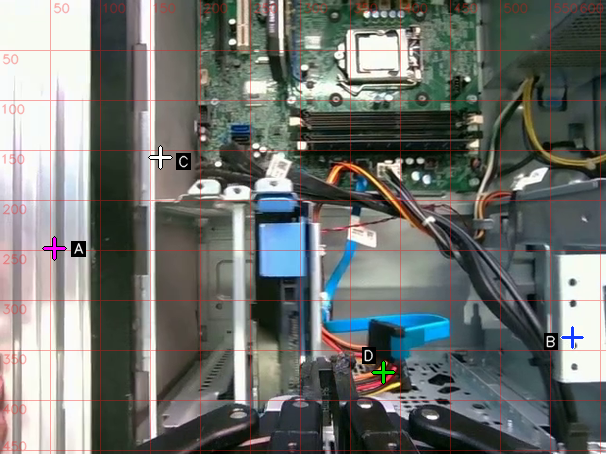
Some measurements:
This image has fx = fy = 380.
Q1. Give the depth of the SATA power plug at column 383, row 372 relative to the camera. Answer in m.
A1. 0.177 meters.

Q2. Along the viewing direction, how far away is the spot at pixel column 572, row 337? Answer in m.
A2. 0.175 meters.

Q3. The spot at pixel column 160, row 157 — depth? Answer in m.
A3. 0.239 meters.

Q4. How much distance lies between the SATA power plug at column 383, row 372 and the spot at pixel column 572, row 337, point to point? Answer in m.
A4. 0.090 meters.

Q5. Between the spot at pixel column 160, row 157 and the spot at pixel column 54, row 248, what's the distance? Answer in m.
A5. 0.184 meters.

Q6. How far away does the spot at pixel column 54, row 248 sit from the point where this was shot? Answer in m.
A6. 0.344 meters.

